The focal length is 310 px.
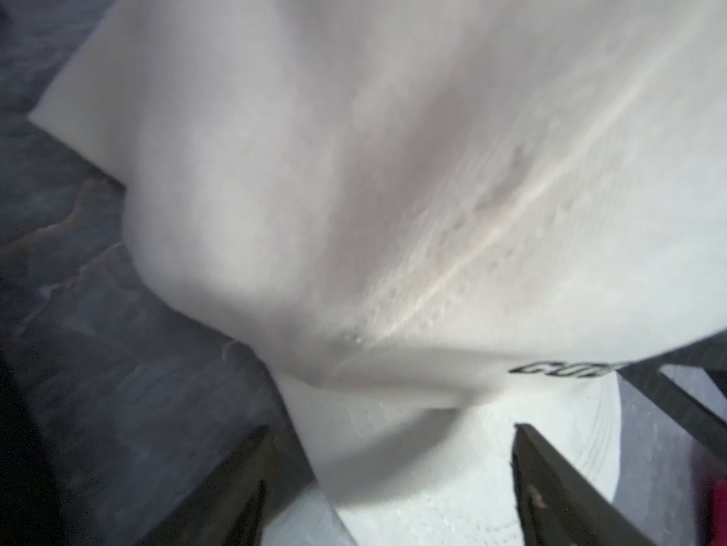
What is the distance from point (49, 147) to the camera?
0.315 ft

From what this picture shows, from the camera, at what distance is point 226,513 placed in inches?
2.88

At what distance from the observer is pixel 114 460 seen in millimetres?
89

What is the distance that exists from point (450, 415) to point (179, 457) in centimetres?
8.5

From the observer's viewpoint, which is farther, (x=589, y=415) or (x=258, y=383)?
(x=589, y=415)

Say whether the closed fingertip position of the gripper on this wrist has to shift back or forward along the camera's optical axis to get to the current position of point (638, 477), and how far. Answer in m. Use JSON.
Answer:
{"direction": "forward", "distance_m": 0.086}

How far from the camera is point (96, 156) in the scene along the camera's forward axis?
3.92 inches

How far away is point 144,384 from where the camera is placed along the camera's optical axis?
0.310ft

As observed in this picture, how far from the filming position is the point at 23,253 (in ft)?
0.294

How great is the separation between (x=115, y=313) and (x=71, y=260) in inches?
0.70

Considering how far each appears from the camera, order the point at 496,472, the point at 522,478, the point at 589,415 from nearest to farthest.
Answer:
the point at 522,478 < the point at 496,472 < the point at 589,415

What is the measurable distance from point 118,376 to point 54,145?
6.6 cm

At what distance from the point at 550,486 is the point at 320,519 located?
0.075m

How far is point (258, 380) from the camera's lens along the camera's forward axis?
0.106m

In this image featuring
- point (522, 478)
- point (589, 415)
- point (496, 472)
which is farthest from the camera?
point (589, 415)

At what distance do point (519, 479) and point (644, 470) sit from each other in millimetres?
176

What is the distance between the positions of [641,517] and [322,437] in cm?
21.7

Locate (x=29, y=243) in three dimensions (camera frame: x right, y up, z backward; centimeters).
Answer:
(-9.0, 0.8, -9.0)

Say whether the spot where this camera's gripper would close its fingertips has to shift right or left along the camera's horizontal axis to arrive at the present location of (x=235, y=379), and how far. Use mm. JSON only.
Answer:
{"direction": "left", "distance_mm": 49}

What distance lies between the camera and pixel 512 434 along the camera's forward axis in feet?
0.381

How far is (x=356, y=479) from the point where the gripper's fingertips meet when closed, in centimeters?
1.9

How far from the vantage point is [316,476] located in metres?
0.105

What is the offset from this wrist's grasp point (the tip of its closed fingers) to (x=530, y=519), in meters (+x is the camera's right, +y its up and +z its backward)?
(0.039, -0.014, 0.014)

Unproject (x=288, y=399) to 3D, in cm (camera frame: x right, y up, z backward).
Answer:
(-2.4, -3.9, -10.4)

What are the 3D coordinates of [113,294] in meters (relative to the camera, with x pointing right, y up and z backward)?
(-0.073, -0.006, -0.095)

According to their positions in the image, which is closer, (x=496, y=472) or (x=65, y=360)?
(x=65, y=360)

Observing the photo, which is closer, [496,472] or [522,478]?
[522,478]
